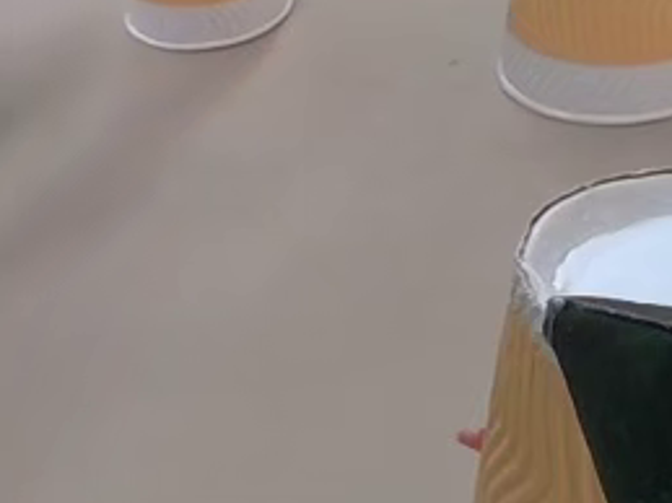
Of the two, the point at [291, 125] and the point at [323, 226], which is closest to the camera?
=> point at [323, 226]
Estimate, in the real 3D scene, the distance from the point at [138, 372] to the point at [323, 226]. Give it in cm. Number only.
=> 7.7
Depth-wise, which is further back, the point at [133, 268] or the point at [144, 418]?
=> point at [133, 268]
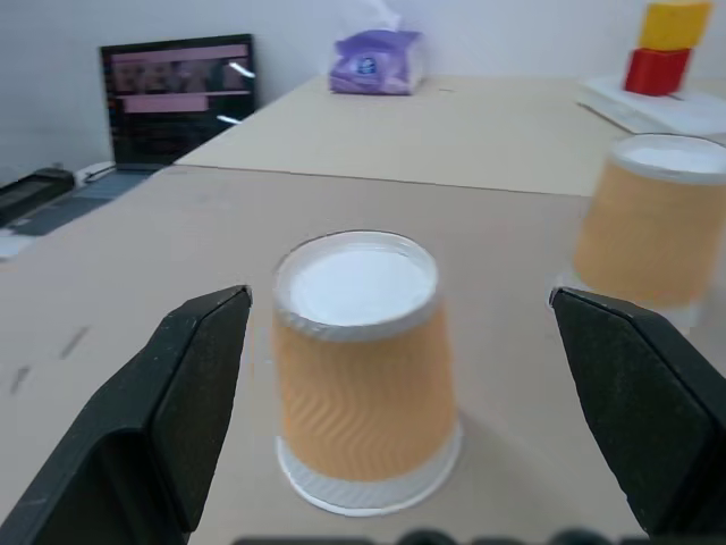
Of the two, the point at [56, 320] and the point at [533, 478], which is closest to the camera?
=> point at [533, 478]
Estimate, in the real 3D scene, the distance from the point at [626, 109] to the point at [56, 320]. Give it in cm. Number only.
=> 55.9
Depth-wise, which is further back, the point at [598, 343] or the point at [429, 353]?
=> point at [429, 353]
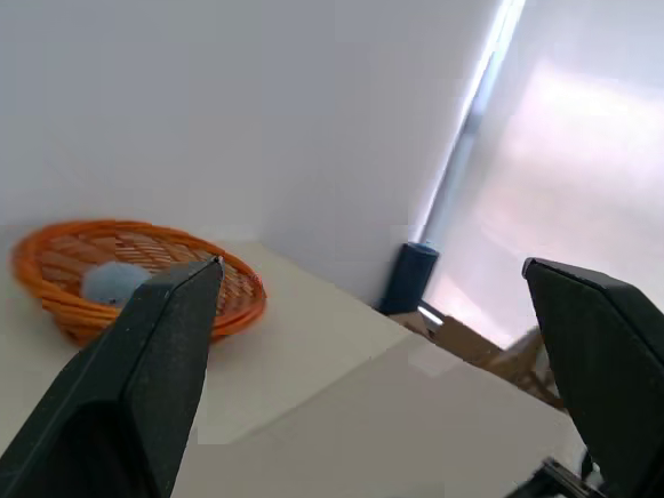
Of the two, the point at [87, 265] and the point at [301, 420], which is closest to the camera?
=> point at [301, 420]
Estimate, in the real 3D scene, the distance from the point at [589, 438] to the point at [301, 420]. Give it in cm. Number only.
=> 44.1
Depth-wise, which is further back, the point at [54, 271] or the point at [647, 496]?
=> point at [54, 271]
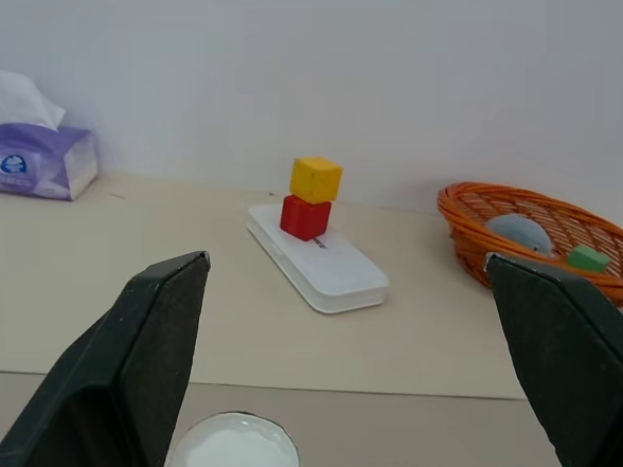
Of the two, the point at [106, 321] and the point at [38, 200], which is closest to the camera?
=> point at [106, 321]
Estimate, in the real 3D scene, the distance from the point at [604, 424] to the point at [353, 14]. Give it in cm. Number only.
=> 63.8
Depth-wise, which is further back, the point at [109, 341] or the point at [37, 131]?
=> point at [37, 131]
